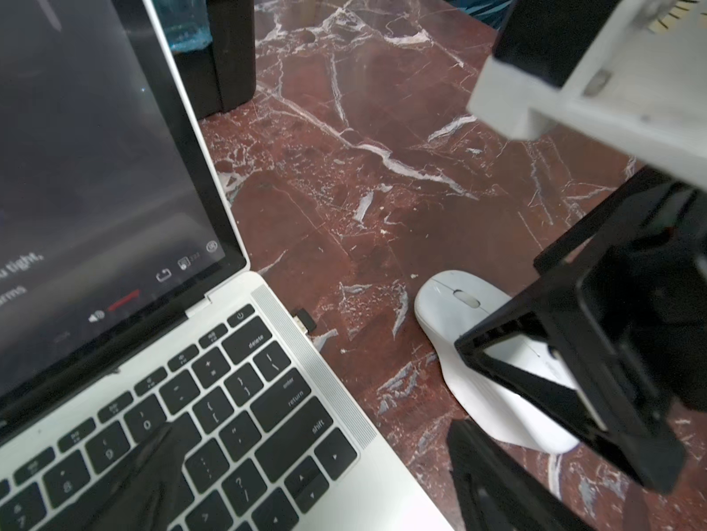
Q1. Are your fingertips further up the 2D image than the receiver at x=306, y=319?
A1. no

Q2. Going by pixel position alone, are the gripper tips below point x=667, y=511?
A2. no

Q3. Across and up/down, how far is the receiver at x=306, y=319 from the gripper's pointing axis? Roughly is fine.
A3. 5 millimetres left / 26 millimetres down

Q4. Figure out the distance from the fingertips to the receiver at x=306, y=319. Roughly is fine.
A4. about 95 millimetres

